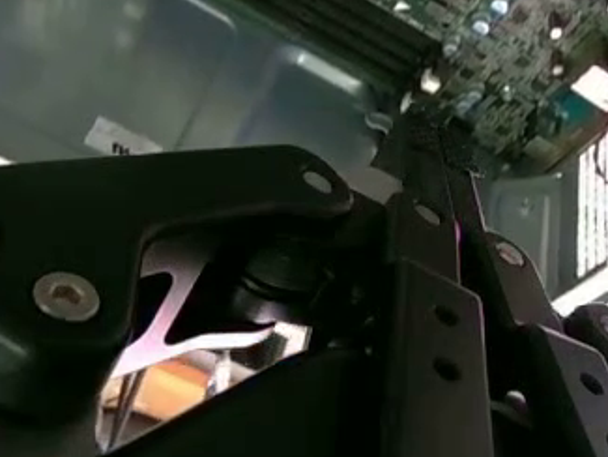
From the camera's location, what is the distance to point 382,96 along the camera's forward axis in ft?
1.32

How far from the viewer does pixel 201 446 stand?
2.77 inches

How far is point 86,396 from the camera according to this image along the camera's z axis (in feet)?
0.25

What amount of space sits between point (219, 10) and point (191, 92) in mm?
59

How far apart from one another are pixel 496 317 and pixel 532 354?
0.043 ft

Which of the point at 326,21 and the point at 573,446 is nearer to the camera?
the point at 573,446

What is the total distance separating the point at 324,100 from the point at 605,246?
6.58 inches

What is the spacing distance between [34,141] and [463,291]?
241mm

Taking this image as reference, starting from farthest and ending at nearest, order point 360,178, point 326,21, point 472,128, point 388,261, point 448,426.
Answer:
point 472,128
point 326,21
point 360,178
point 388,261
point 448,426

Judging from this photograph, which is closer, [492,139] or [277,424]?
[277,424]

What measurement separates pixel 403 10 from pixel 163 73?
11.9 cm

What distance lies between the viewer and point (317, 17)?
14.79 inches

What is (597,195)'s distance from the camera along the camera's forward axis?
31.9 centimetres

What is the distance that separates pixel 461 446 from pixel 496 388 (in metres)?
0.03

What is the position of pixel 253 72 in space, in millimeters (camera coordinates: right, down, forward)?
(-25, -79, 375)

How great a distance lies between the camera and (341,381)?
0.280 feet

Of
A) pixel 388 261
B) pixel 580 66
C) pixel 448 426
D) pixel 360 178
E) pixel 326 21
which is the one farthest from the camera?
pixel 326 21

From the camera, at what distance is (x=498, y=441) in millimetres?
87

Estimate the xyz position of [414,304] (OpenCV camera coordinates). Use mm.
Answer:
(14, 9, 90)

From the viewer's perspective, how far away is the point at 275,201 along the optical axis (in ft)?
0.34

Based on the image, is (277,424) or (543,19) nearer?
(277,424)

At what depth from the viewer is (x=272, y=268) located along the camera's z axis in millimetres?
108

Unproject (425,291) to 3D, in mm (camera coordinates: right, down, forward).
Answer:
(16, 8, 94)
